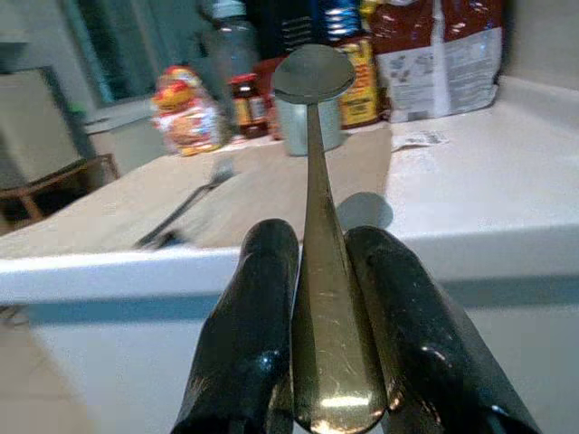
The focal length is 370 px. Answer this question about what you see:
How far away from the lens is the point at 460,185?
0.283 m

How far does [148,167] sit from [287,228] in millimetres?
559

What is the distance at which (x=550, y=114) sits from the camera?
37.3cm

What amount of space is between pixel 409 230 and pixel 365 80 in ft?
1.184

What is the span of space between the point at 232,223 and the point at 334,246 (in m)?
0.214

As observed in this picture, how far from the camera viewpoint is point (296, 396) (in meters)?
0.072

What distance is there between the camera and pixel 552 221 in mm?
212

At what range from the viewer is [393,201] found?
11.06 inches

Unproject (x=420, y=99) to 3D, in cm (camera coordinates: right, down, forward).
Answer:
(18.0, -15.8, 50.5)

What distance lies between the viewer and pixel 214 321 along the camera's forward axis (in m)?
0.065

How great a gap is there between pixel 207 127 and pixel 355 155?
29.7 centimetres

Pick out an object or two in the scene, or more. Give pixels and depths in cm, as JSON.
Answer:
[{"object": "long gold-toned metal spoon", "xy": [317, 272], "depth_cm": 9.0}]

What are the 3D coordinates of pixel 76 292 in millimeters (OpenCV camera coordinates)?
(-183, 67, 314)

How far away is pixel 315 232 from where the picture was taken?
0.100m

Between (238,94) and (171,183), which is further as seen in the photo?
(238,94)

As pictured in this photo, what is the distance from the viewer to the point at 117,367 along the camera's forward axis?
37.9 cm

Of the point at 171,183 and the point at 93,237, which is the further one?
the point at 171,183
